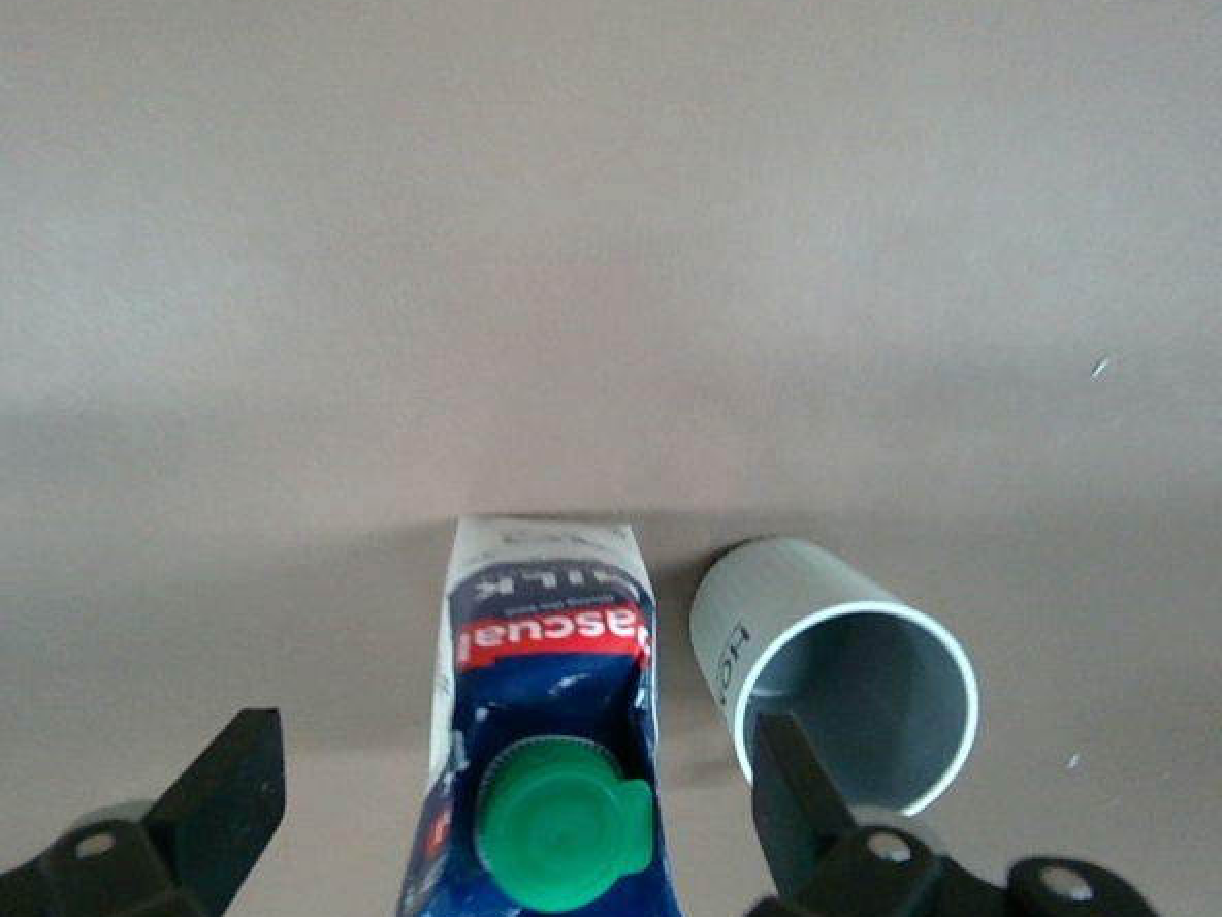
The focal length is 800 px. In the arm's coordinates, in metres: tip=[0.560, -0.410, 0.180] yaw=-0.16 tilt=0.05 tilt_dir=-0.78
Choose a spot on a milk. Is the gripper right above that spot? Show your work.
Milk: at (545, 777)
Going straight down, the gripper lands at: (520, 704)
Gap right in the picture ≈ 0.006 m
Gap up in the picture ≈ -0.009 m
Picture right, in the arm's axes = (cos(yaw), sin(yaw)) = (cos(-0.16), sin(-0.16)) = (0.987, -0.159)
Picture up, in the arm's axes = (-sin(yaw), cos(yaw)) = (0.159, 0.987)
Move = gap right × picture right + gap up × picture up = 0.006 × (0.987, -0.159) + (-0.009) × (0.159, 0.987) = (0.004, -0.010) m
New position = tip + move = (0.560, -0.410) + (0.004, -0.010) = (0.564, -0.420) m
Length of the move = √(0.004² + (-0.010)²) = 0.011 m
Lined up (within 0.02 m)? 0.011 < 0.02, so yes
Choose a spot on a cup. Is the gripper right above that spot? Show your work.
Cup: at (843, 684)
Going straight down, the gripper lands at: (520, 704)
Gap right in the picture ≈ 0.135 m
Gap up in the picture ≈ -0.059 m, ignoring height (the point only appears above the landing spot because of the viewpoint)
Picture right, in the arm's axes = (cos(yaw), sin(yaw)) = (cos(-0.16), sin(-0.16)) = (0.987, -0.159)
Picture up, in the arm's axes = (-sin(yaw), cos(yaw)) = (0.159, 0.987)
Move = gap right × picture right + gap up × picture up = 0.135 × (0.987, -0.159) + (-0.059) × (0.159, 0.987) = (0.124, -0.080) m
New position = tip + move = (0.560, -0.410) + (0.124, -0.080) = (0.684, -0.490) m
Length of the move = √(0.124² + (-0.080)²) = 0.148 m
Lined up (within 0.02 m)? 0.148 ≥ 0.02, so no
